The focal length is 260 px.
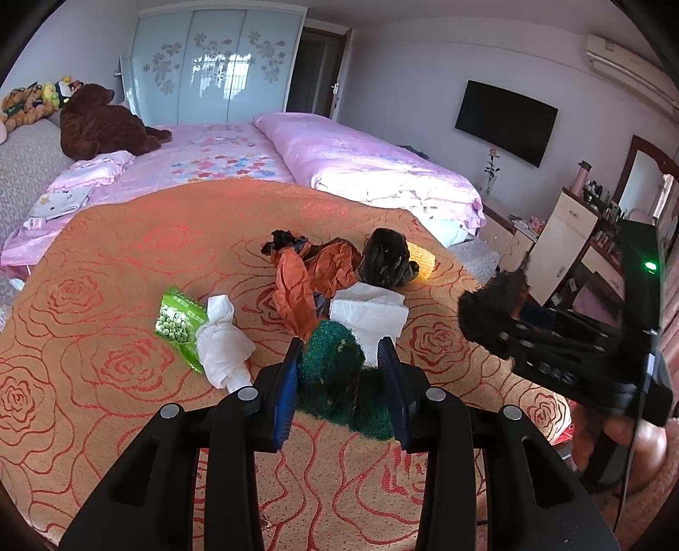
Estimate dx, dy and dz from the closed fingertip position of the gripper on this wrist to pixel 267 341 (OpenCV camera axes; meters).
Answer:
(-0.055, 0.011, 0.062)

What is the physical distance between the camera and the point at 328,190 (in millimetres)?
693

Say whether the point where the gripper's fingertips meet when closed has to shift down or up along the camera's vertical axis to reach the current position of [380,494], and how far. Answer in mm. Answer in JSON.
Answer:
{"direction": "down", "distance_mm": 95}

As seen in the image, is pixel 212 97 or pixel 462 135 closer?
pixel 462 135

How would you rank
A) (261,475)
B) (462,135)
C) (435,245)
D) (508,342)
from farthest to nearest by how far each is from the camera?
(462,135), (435,245), (508,342), (261,475)

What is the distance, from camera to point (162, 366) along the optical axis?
0.487ft

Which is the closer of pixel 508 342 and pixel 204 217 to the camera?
pixel 508 342

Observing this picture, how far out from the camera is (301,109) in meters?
3.205

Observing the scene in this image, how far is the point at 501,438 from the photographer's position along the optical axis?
54 millimetres

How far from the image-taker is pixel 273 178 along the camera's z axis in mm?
834

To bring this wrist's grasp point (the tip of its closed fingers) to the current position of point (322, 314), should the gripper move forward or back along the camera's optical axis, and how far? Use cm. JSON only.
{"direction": "forward", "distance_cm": 4.4}

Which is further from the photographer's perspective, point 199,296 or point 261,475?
point 199,296

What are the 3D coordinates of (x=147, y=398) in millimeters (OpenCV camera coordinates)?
(-127, 77, 127)

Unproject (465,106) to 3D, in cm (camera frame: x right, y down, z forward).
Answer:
(112.5, -157.5, 174.9)

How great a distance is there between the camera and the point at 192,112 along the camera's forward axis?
2.456 metres

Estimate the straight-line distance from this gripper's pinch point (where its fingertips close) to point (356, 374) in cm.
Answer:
2.6

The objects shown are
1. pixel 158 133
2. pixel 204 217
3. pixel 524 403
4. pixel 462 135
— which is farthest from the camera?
pixel 462 135

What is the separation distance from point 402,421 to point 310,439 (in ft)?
0.324

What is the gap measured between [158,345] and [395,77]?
139.45 inches

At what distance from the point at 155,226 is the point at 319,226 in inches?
8.81

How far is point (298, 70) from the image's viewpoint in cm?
276.9

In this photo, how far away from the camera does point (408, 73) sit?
225.7cm

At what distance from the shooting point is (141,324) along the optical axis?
0.167m

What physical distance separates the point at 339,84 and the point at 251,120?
4.671ft

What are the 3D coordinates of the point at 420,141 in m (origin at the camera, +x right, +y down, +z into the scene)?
(0.872, -1.507, 2.426)

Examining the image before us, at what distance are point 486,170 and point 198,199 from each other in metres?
2.018

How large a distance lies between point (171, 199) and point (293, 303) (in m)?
0.322
